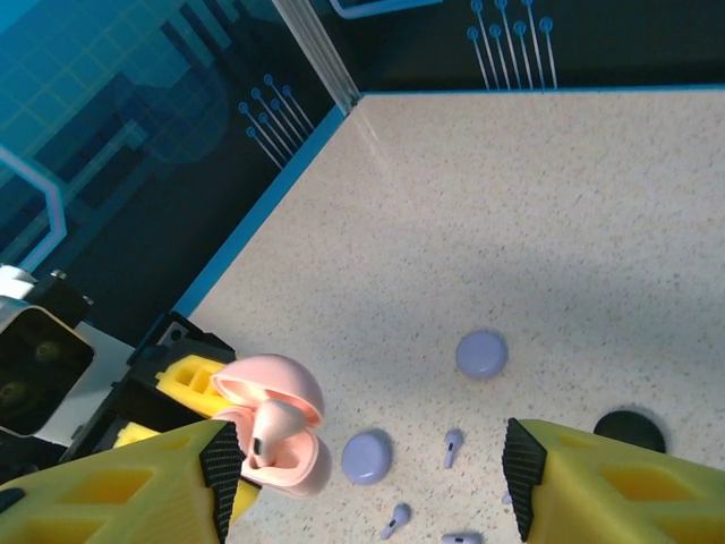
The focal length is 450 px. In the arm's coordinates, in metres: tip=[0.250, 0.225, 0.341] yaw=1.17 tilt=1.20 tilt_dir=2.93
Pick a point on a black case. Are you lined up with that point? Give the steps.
Black case: pixel (631, 431)
Where the gripper would land if it went straight down: below the image
Gap right in the image: about 0.073 m
Gap up in the image: about 0.094 m
Image right, in the arm's axes = (cos(yaw), sin(yaw)) = (cos(1.17), sin(1.17)) = (0.390, 0.921)
Image up, in the arm's axes = (-sin(yaw), cos(yaw)) = (-0.921, 0.390)
Move = gap right * image right + gap up * image up = 0.073 * (0.390, 0.921) + 0.094 * (-0.921, 0.390) = (-0.058, 0.104) m
New position = tip + move = (0.250, 0.225) + (-0.058, 0.104) = (0.192, 0.329) m
Distance to move = sqrt((-0.058)^2 + 0.104^2) = 0.119 m
Lined up (within 0.02 m)? 0.119 >= 0.02, so no
